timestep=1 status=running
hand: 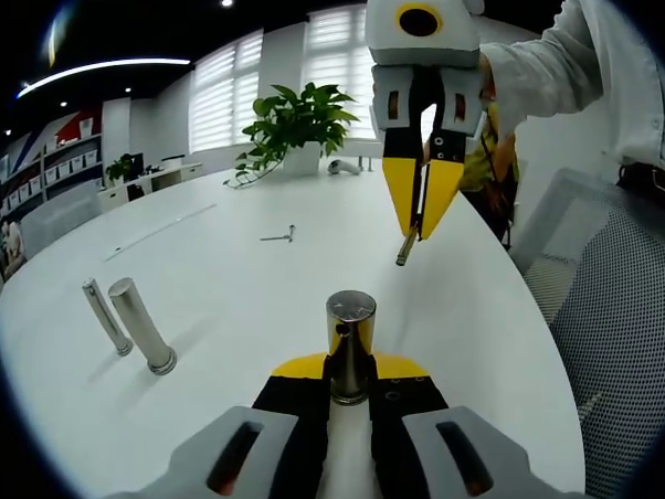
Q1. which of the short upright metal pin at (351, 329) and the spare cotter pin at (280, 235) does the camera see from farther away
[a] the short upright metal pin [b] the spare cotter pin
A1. [b] the spare cotter pin

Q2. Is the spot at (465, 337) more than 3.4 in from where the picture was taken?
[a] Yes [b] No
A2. [a] Yes

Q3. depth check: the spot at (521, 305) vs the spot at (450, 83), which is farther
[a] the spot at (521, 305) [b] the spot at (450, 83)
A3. [a] the spot at (521, 305)

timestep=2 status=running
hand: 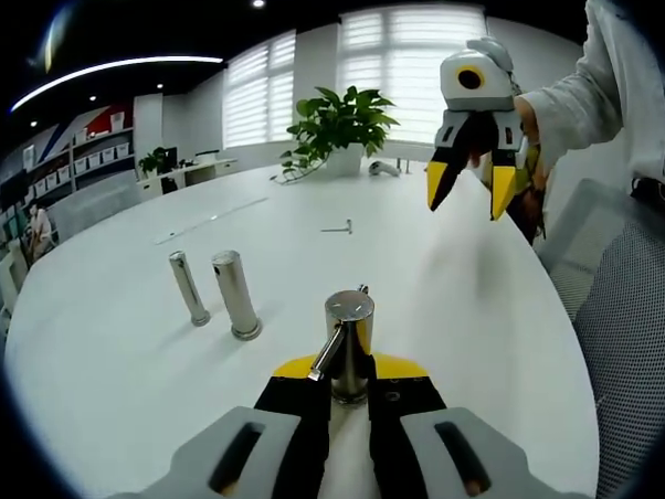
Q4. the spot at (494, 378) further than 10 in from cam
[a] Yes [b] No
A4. [b] No

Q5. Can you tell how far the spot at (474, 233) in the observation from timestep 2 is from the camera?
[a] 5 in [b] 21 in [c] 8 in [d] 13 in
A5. [d] 13 in

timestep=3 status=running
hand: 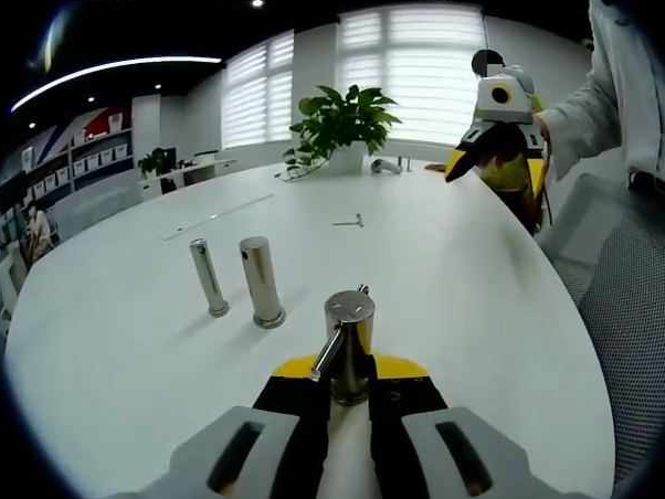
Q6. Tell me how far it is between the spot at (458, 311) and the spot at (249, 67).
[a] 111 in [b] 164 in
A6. [b] 164 in

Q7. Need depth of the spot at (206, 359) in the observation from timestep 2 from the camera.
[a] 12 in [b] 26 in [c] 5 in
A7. [c] 5 in

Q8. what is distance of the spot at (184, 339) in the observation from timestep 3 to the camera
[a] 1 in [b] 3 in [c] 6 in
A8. [c] 6 in

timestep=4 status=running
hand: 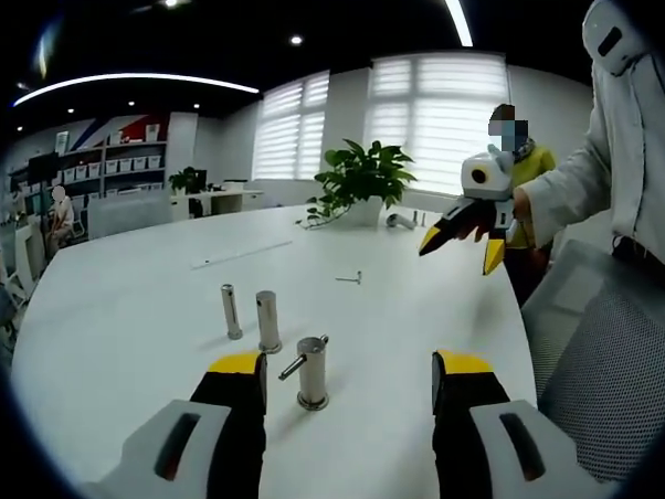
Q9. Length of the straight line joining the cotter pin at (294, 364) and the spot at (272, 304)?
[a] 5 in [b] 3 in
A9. [b] 3 in

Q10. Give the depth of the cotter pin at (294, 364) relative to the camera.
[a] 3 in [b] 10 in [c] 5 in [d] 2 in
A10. [c] 5 in

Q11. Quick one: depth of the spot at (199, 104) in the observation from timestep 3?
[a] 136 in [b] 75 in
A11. [a] 136 in

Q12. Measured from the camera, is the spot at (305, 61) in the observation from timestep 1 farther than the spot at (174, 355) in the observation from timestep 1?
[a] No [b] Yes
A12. [b] Yes

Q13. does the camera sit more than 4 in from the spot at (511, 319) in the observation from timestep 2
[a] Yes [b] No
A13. [a] Yes

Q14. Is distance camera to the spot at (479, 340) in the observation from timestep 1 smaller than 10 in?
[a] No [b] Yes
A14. [b] Yes

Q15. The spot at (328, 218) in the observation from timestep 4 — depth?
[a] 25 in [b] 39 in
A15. [b] 39 in

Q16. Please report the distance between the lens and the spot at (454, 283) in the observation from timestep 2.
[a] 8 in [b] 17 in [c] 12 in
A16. [a] 8 in

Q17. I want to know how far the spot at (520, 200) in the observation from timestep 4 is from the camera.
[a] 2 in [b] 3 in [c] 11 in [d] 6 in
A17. [c] 11 in

